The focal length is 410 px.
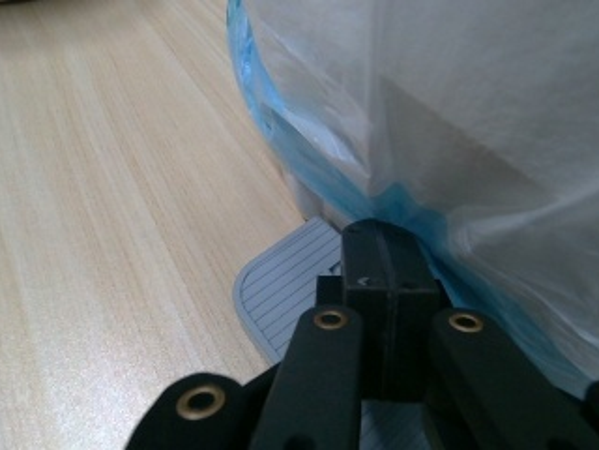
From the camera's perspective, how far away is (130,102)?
0.17 m

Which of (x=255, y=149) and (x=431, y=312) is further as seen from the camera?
(x=255, y=149)

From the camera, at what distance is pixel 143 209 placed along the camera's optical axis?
140 mm

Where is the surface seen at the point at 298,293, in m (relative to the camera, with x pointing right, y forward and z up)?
(0.000, 0.112, -0.019)

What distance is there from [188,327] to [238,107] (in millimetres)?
93

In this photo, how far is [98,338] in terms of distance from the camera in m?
0.12

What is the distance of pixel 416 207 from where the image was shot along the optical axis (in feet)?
0.27

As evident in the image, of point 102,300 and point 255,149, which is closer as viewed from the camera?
point 102,300

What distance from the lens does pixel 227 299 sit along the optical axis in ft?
0.40

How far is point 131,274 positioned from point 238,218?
3.6cm

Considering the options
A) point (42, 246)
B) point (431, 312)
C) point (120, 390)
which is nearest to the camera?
point (431, 312)

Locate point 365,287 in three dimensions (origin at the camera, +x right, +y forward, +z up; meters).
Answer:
(0.012, 0.074, -0.011)

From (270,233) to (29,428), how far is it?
7.9 cm

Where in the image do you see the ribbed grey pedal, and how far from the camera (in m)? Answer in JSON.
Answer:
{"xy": [287, 276], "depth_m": 0.114}

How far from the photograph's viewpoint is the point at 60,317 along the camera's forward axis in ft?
0.39

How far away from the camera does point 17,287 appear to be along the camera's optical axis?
0.407 ft

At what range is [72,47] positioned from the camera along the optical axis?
19.2 cm

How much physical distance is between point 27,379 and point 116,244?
4.2 centimetres
